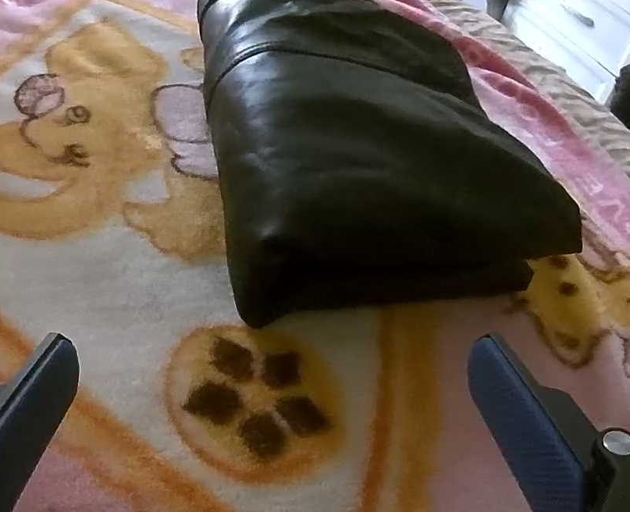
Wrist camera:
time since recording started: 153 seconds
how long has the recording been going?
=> 153 seconds
Depth to point (572, 18), please.
=> About 123.9 cm.
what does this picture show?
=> a folded, shiny black leather-like item lying on a soft blanket with cartoon animals, with two gripper fingers reaching in from the bottom.
How far off is the black leather garment @ (371, 156) from point (548, 27)?
=> About 148.1 cm.
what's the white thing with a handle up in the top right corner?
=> looks like a piece of furniture with drawers
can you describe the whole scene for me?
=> a dark, glossy folded item that looks like leather sits on a fuzzy pink, cream and orange blanket printed with cartoon animals. two dark blue gripper fingers are spread open at the bottom left and right. part of some white furniture shows in the top right corner.
I'd like to know which is nearer the camera: the black leather garment @ (371, 156) or point (347, 56).
=> The black leather garment @ (371, 156).
From the camera's point of view, is point (566, 297) more than 70 cm away? Return a boolean.
=> False
